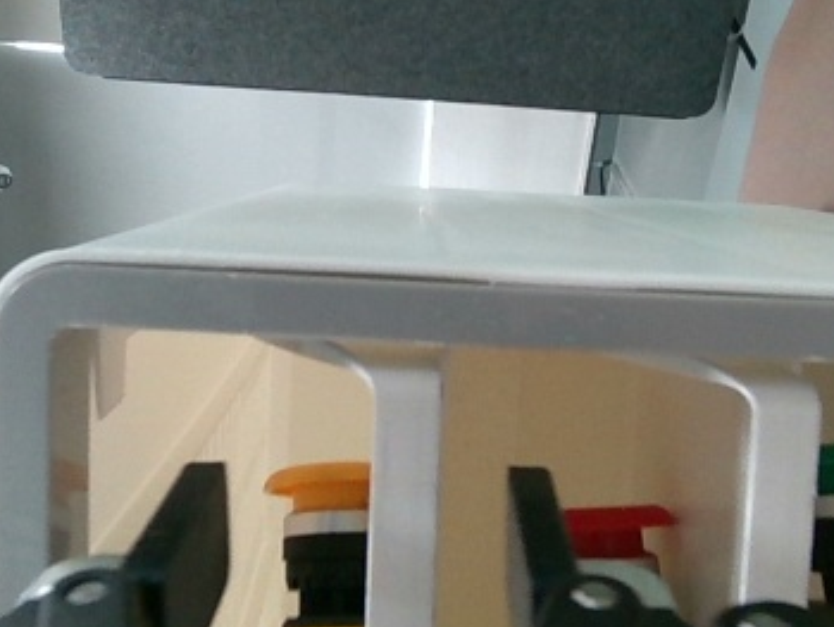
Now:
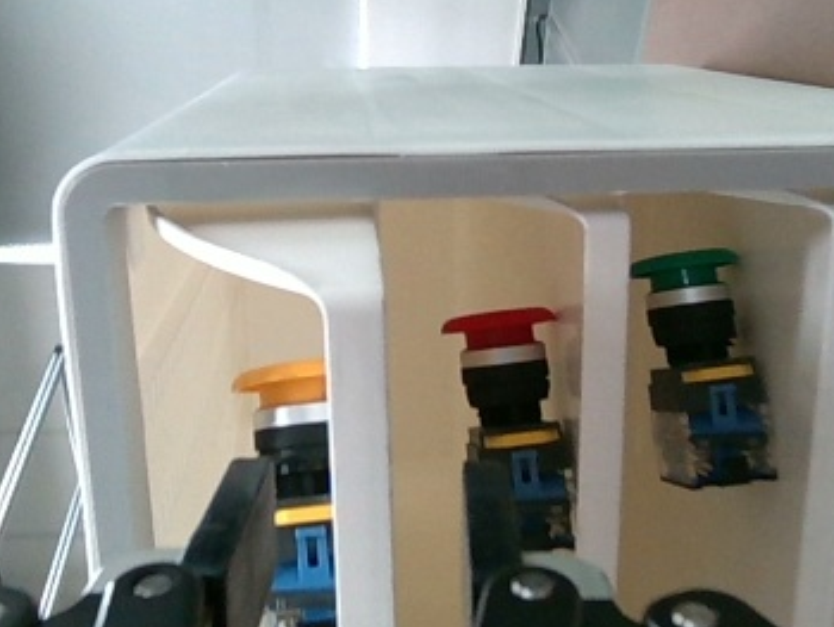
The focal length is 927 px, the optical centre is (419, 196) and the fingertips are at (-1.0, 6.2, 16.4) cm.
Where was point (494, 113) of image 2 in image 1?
[604, 240]
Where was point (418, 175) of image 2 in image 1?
[510, 313]
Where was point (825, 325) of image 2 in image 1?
out of view
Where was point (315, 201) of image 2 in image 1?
[363, 341]
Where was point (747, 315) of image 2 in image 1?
out of view
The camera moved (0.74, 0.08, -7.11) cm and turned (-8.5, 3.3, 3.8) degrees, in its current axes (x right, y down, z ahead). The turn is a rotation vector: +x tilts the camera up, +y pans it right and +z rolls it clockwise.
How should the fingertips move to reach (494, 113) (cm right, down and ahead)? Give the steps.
In image 1: (604, 240)
Lens distortion: small
Corrected for the turn = (604, 240) rotated by (8.5, -3.3, -3.8) degrees = (548, 92)
Parallax in x = 548 - 494 = 54 px
Pixels from centre = 548 - 419 = 129 px
Depth = (focal length × move right - pixels from centre × move ahead) / parallax = (927 × 0.74 - 129 × (-7.11)) / 54 = (685.98 - (-917.19)) / 54 = 1603.17 / 54 = 29.7 cm
Right of the camera = (x - centre x) × depth / focal length = (494 - 419) × 29.7 / 927 = 2.4 cm
Down from the camera = (y - centre y) × depth / focal length = (113 - 196) × 29.7 / 927 = -2.7 cm
From the fingertips = (right, down, depth) - fingertips = (2.4, -2.7, 29.7) - (-1.0, 6.2, 16.4) = (3.4, -8.9, 13.3) cm
Is that point where the fingertips would close? no
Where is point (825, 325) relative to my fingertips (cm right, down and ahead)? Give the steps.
In image 1: out of view, so can't triangulate
Depth by eye ≈ 25.5 cm
Right of the camera = (x - centre x) × depth / focal length = (825 - 419) × 25.5 / 927 = 11.2 cm
Down from the camera = (y - centre y) × depth / focal length = (325 - 196) × 25.5 / 927 = 3.5 cm
From the fingertips = (right, down, depth) - fingertips = (11.2, 3.5, 25.5) - (-1.0, 6.2, 16.4) = (12.2, -2.7, 9.1) cm
Is that point where the fingertips would close? no
